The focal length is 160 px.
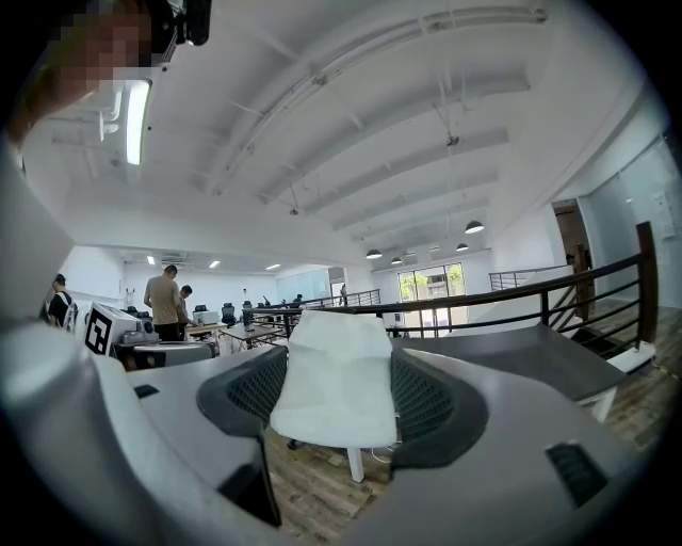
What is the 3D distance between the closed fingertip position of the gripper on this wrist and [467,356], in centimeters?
100.5

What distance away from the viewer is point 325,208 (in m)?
5.060

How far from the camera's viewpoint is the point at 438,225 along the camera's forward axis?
6.076 meters

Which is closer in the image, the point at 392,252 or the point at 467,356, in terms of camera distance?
the point at 467,356

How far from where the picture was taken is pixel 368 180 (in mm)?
3782

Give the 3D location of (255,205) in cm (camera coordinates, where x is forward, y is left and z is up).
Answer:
(375.7, 224.6, 176.4)

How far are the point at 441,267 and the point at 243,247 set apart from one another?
7.796m

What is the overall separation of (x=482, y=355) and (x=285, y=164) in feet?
12.741

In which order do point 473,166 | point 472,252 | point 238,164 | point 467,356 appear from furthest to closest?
point 472,252
point 473,166
point 238,164
point 467,356

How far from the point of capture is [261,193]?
335.7 cm

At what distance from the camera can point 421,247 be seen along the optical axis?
280.62 inches

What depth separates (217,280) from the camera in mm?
6197

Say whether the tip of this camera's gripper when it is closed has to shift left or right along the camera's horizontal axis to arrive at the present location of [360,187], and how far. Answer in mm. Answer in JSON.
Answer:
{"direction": "right", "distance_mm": 528}

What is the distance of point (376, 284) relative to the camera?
8.138 meters

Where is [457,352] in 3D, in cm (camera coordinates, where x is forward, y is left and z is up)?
(77.0, -68.8, -47.1)

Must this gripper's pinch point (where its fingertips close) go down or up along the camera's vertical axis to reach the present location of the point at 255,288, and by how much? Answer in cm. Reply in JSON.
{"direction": "down", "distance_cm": 68.6}

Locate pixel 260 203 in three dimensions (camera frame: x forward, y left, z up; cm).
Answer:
(388.6, 216.5, 187.1)

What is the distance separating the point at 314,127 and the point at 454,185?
163.63 inches

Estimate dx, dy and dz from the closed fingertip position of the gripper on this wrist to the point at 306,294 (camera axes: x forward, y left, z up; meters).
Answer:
(6.675, 1.475, -0.908)

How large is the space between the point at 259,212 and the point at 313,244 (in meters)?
2.049

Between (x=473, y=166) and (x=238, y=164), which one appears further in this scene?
(x=473, y=166)

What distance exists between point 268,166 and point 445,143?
3.798 metres

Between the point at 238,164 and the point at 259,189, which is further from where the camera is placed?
the point at 259,189

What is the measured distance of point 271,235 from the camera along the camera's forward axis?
4118 millimetres

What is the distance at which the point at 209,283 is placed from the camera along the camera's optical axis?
5946mm

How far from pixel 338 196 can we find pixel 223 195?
295.0 cm

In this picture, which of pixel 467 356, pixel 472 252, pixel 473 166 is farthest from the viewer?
pixel 472 252
